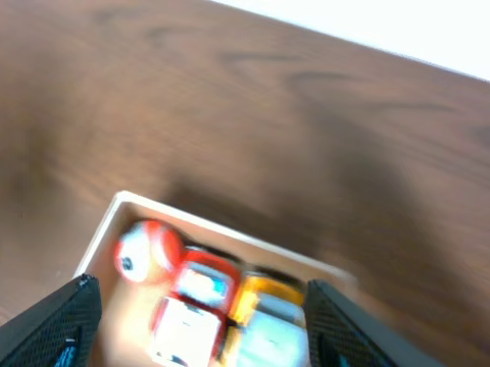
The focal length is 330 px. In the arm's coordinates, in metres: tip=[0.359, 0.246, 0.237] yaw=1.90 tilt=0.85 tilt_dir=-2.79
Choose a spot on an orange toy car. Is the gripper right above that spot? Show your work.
Orange toy car: at (270, 305)
Where the gripper would land: (206, 320)
Error right in the picture ≈ 0.050 m
Error up in the picture ≈ 0.011 m
Picture right, in the arm's axes = (cos(yaw), sin(yaw)) = (cos(1.90), sin(1.90)) = (-0.323, 0.946)
Picture up, in the arm's axes = (-sin(yaw), cos(yaw)) = (-0.946, -0.323)
Move = error right × picture right + error up × picture up = 0.050 × (-0.323, 0.946) + 0.011 × (-0.946, -0.323) = (-0.027, 0.044) m
Goal = tip + move = (0.359, 0.246) + (-0.027, 0.044) = (0.332, 0.290) m
Length of the move = √((-0.027)² + 0.044²) = 0.052 m
Lined up (within 0.02 m)? 0.052 ≥ 0.02, so no
